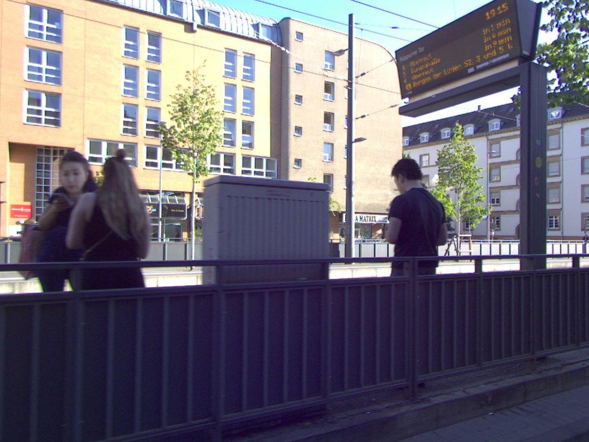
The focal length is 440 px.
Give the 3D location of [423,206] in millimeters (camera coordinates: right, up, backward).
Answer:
(936, 100, -3166)

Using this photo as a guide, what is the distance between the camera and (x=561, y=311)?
4059 millimetres

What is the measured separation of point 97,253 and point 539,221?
3.76 meters

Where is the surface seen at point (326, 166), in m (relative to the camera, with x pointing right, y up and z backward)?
(2.96, 4.78, -40.01)

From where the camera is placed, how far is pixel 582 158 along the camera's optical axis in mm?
51025

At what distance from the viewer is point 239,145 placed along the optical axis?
36535mm

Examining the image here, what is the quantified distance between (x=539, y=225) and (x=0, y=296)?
9.90m

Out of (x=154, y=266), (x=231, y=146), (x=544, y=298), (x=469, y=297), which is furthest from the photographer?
(x=231, y=146)

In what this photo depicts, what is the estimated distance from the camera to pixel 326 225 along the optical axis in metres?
2.78

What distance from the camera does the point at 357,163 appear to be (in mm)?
41787

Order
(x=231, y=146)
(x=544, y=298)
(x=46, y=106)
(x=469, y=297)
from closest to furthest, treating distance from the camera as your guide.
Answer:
(x=469, y=297) → (x=544, y=298) → (x=46, y=106) → (x=231, y=146)

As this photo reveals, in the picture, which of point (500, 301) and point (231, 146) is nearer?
point (500, 301)

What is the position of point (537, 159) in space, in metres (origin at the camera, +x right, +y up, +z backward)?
(2.30, 0.56, -4.12)

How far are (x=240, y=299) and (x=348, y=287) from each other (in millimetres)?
6785

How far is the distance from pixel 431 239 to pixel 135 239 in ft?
6.91

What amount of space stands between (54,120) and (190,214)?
3535 cm

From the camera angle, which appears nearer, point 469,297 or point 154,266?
point 154,266

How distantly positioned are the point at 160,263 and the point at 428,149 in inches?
2739

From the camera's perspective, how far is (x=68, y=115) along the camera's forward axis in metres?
30.3

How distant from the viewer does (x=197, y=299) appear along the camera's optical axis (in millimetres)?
9482

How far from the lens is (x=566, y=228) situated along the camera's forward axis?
5210 centimetres

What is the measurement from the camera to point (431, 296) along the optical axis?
10.4ft

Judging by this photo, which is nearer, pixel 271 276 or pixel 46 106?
pixel 271 276
